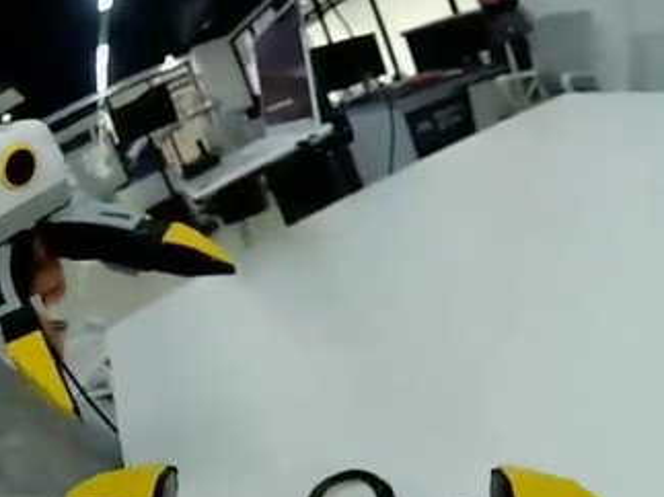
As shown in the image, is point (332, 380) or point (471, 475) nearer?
point (471, 475)

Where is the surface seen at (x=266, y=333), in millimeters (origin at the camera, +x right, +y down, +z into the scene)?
(-62, 80, 401)

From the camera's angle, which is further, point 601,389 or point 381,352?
point 381,352

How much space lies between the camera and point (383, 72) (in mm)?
2680

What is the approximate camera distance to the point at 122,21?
3.473 metres

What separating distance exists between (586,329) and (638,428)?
9.3cm

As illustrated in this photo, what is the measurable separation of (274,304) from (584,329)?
0.994 feet

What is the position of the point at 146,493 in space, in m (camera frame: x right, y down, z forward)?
(-0.043, 0.057, 0.082)

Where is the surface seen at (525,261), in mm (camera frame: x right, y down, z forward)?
(173, 12, 362)

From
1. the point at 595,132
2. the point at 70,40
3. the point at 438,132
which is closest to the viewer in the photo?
the point at 595,132

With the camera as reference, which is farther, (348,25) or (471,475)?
(348,25)

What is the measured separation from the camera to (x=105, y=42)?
3606 millimetres

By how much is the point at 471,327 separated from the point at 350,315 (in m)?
0.115

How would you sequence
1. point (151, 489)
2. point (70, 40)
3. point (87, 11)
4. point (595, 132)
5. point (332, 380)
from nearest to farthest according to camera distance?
1. point (151, 489)
2. point (332, 380)
3. point (595, 132)
4. point (87, 11)
5. point (70, 40)

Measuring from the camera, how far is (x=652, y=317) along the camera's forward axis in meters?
0.239

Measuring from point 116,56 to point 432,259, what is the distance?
4.872 meters

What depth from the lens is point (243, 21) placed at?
423.3cm

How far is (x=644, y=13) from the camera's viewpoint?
4.846ft

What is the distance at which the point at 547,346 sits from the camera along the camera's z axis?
0.261m

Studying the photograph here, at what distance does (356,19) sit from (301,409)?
435.6cm

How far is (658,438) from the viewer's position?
163mm

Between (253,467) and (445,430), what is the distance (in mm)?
123

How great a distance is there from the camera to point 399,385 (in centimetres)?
28.3
